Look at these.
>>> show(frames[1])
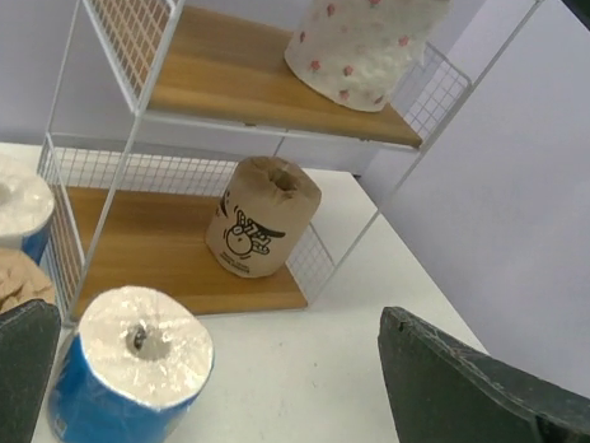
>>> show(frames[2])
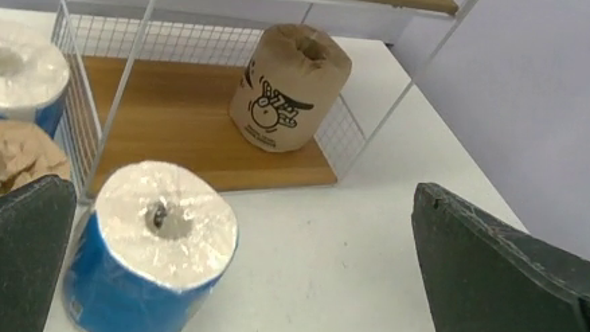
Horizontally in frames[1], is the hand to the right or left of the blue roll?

Right

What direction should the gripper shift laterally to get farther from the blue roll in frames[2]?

Right

